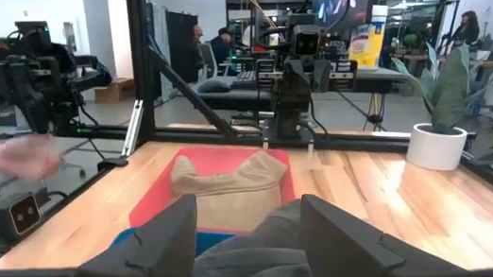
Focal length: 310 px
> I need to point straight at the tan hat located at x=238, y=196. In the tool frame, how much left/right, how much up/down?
right: 1.0cm, down: 12.9cm
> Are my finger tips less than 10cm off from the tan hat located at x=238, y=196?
no
